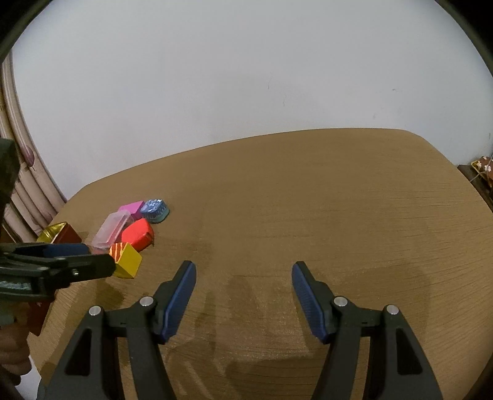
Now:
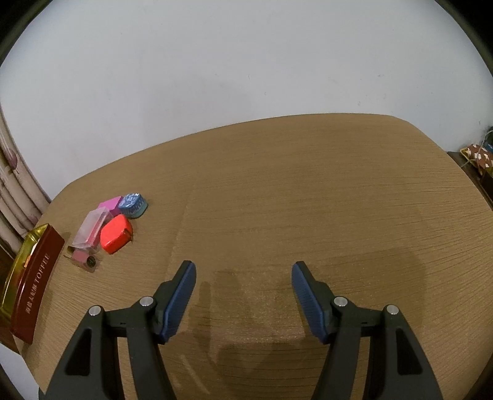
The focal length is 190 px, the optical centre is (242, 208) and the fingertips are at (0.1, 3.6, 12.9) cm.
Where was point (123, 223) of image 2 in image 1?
[145, 227]
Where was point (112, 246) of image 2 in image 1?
[132, 248]
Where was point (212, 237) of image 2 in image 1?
[229, 242]
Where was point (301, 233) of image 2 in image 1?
[314, 242]
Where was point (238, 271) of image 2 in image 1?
[249, 277]
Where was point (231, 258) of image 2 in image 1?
[245, 264]
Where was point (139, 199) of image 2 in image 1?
[161, 205]
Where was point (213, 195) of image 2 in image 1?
[233, 203]
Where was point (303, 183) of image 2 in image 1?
[318, 195]
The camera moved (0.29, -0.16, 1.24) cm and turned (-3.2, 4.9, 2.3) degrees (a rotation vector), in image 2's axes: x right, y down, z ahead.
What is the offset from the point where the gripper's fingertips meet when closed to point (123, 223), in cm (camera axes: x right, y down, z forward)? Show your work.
Same point in image 1: (145, 227)
Lens distortion: too large to triangulate
Estimated depth: about 20.2 cm
Right of the camera: about -14.8 cm
Down from the camera: about 2.0 cm
Offset = (right, down, depth) - fingertips = (-14.8, 2.0, 20.2) - (0.1, 3.6, 12.9) = (-14.9, -1.6, 7.3) cm
Is that point where the fingertips would close? no
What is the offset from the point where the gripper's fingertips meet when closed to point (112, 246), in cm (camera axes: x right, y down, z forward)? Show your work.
Same point in image 1: (132, 248)
Lens distortion: too large to triangulate
Estimated depth: about 18.5 cm
Right of the camera: about -15.6 cm
Down from the camera: about 4.6 cm
Offset = (right, down, depth) - fingertips = (-15.6, 4.6, 18.5) - (0.1, 3.6, 12.9) = (-15.7, 1.0, 5.6) cm
Is that point where the fingertips would close? no
